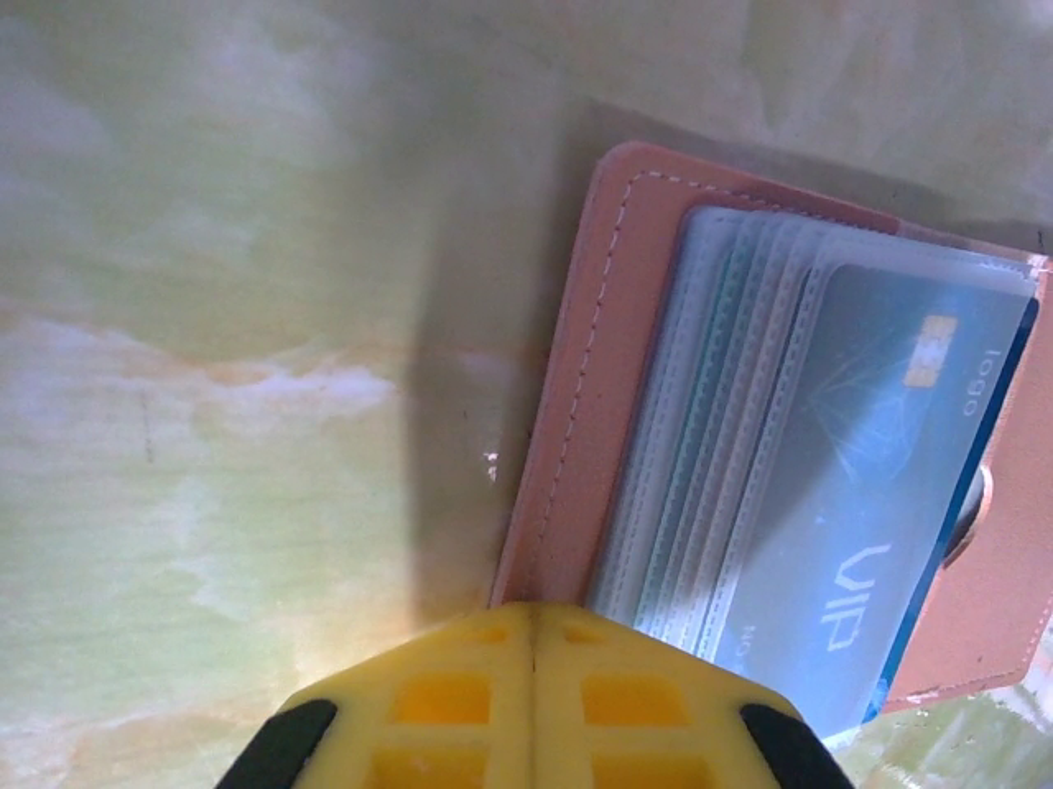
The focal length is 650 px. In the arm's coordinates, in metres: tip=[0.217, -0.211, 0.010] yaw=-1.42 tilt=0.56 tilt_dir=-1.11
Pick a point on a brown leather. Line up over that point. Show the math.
Brown leather: at (984, 615)
Going straight down, the gripper lands at: (533, 595)
Offset right in the picture ≈ 0.111 m
Offset up in the picture ≈ -0.037 m
Picture right, in the arm's axes = (cos(yaw), sin(yaw)) = (cos(-1.42), sin(-1.42)) = (0.150, -0.989)
Picture up, in the arm's axes = (-sin(yaw), cos(yaw)) = (0.989, 0.150)
Move = offset right × picture right + offset up × picture up = 0.111 × (0.150, -0.989) + (-0.037) × (0.989, 0.150) = (-0.020, -0.115) m
Goal = tip + move = (0.217, -0.211) + (-0.020, -0.115) = (0.197, -0.326) m
Distance to move = √((-0.020)² + (-0.115)²) = 0.117 m
Lined up to begin with (within 0.02 m)? 0.117 ≥ 0.02, so no
